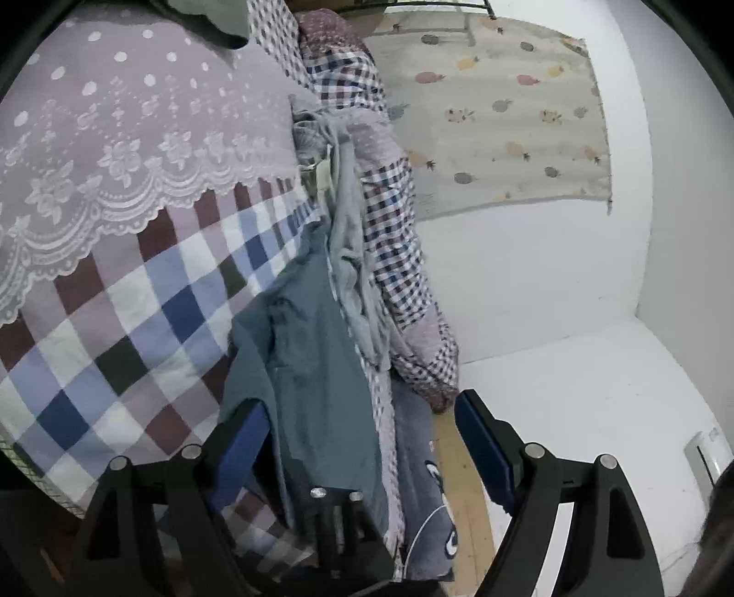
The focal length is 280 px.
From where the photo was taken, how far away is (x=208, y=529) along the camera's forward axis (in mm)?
43

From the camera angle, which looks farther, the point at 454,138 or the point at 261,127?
the point at 454,138

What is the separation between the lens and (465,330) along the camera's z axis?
178.4 centimetres

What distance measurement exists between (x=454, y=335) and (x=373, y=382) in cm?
117.7

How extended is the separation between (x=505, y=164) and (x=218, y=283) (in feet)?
5.258

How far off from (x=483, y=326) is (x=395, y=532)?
4.773 feet

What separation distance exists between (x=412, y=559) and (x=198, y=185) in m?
1.057

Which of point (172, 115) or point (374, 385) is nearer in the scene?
point (172, 115)

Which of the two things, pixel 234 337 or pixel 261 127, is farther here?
pixel 261 127

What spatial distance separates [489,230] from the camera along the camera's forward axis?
1.419m

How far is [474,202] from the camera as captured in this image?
4.446 feet

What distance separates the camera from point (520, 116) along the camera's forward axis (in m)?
1.052

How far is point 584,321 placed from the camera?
1.742 metres

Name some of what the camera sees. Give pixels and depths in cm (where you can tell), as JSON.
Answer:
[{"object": "bunched small-check quilt", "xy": [395, 239], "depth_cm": 98.0}, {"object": "white wall", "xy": [528, 285], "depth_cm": 159.1}, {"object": "blue-grey cotton garment", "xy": [303, 349]}, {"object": "pale grey crumpled cloth", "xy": [349, 257], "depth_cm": 57.7}]

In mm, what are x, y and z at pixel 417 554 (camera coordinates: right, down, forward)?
(187, 777, 678)

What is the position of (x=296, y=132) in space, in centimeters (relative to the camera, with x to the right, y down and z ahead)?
(-11.9, -34.1, 42.2)

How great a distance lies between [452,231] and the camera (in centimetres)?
143.8

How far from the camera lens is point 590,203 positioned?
1260 millimetres
